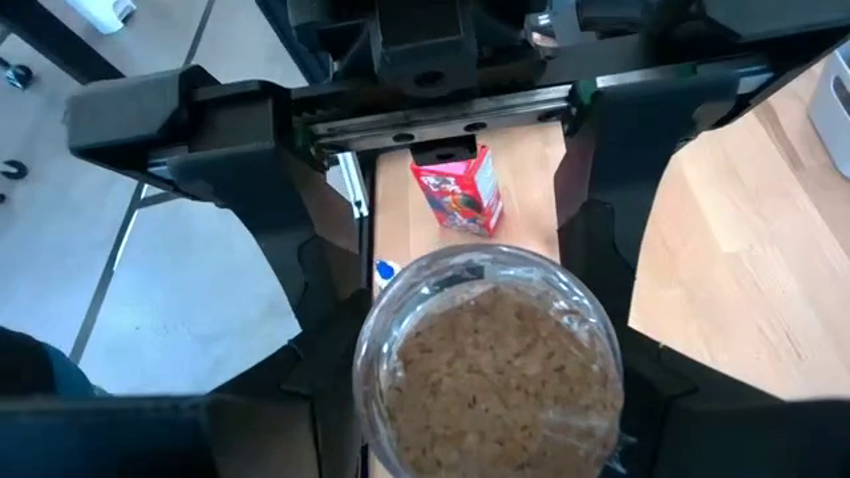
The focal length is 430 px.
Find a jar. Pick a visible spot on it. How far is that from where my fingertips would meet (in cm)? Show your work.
Where the fingertips would meet: at (464, 309), depth ≈ 10.9 cm
Jar: at (488, 367), depth ≈ 6.8 cm
Ahead = object depth − fingertip depth = 6.8 − 10.9 = -4.1 cm
Right of the fingertips ≈ 0.0 cm
Down from the fingertips ≈ 0.2 cm
Total distance = √(ahead² + right² + down²) = √((-4.1)² + 0.0² + 0.2²) = 4.1 cm
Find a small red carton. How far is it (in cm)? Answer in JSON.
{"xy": [458, 185], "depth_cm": 44.8}
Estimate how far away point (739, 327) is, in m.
0.388
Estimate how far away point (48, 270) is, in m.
2.156
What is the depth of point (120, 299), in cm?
189.3
